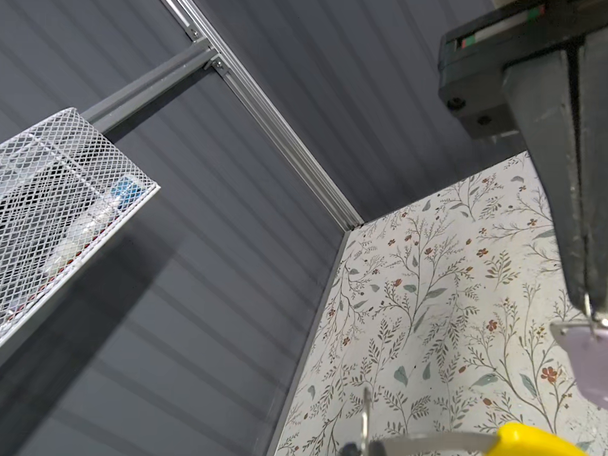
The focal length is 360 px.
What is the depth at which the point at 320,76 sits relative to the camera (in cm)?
73.0

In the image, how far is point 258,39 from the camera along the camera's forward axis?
0.735 metres

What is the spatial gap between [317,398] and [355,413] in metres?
0.087

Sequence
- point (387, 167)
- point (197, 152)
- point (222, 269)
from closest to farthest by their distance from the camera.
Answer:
point (222, 269) → point (197, 152) → point (387, 167)

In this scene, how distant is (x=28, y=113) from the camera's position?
0.512 metres

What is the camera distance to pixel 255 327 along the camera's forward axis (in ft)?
2.070

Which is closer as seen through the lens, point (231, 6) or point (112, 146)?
point (112, 146)

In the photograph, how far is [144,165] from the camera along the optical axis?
23.47 inches

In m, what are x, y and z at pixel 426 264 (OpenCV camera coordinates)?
(0.209, 0.058, 0.571)

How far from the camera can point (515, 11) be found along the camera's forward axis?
12.5 centimetres

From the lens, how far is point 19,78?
0.520 m

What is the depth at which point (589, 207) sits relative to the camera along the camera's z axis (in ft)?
0.324

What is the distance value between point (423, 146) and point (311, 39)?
0.289m

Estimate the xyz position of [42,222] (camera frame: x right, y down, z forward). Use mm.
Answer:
(-256, -2, 408)

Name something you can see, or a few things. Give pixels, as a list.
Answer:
- keyring [430, 443]

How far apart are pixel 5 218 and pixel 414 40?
60.7 cm

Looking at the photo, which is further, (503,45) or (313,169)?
(313,169)

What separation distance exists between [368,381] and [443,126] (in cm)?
48.2
